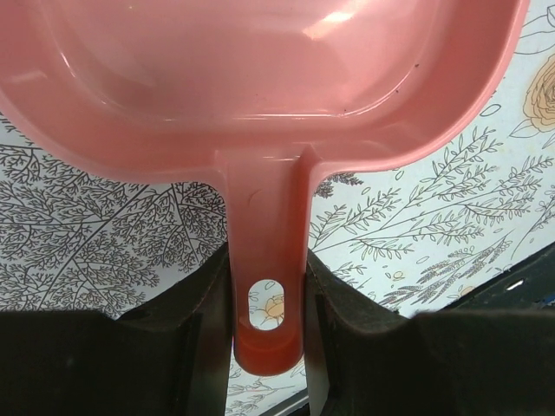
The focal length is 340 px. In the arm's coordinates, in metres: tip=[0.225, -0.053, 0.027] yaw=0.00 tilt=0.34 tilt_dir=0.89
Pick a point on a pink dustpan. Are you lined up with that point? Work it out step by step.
Pink dustpan: at (255, 99)
Going straight down, the gripper lands at: (267, 252)
Offset right in the picture ≈ -0.003 m
Offset up in the picture ≈ 0.066 m
Picture right, in the arm's axes = (cos(yaw), sin(yaw)) = (cos(0.00), sin(0.00)) = (1.000, 0.000)
Picture up, in the arm's axes = (-sin(yaw), cos(yaw)) = (0.000, 1.000)
Move = offset right × picture right + offset up × picture up = -0.003 × (1.000, 0.000) + 0.066 × (0.000, 1.000) = (-0.003, 0.066) m
New position = tip + move = (0.225, -0.053) + (-0.003, 0.066) = (0.222, 0.013) m
Distance to move = √((-0.003)² + 0.066²) = 0.066 m
Lined up (within 0.02 m)? 0.066 ≥ 0.02, so no
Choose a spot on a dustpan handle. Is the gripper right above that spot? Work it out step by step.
Dustpan handle: at (269, 195)
Going straight down, the gripper lands at: (267, 252)
Offset right in the picture ≈ -0.004 m
Offset up in the picture ≈ 0.044 m
Picture right, in the arm's axes = (cos(yaw), sin(yaw)) = (cos(0.00), sin(0.00)) = (1.000, 0.000)
Picture up, in the arm's axes = (-sin(yaw), cos(yaw)) = (0.000, 1.000)
Move = offset right × picture right + offset up × picture up = -0.004 × (1.000, 0.000) + 0.044 × (0.000, 1.000) = (-0.004, 0.044) m
New position = tip + move = (0.225, -0.053) + (-0.004, 0.044) = (0.221, -0.009) m
Distance to move = √((-0.004)² + 0.044²) = 0.044 m
Lined up (within 0.02 m)? 0.044 ≥ 0.02, so no
